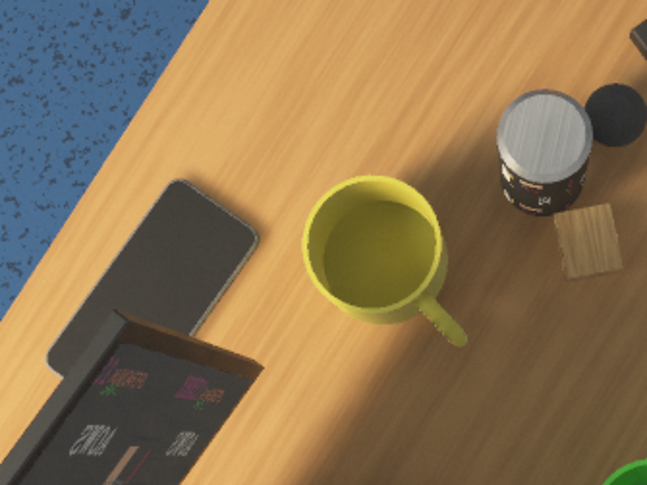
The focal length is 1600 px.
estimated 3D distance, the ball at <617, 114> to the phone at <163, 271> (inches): 12
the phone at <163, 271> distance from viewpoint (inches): 40
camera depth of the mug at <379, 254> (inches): 40
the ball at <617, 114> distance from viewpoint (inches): 38
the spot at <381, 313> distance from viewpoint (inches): 37
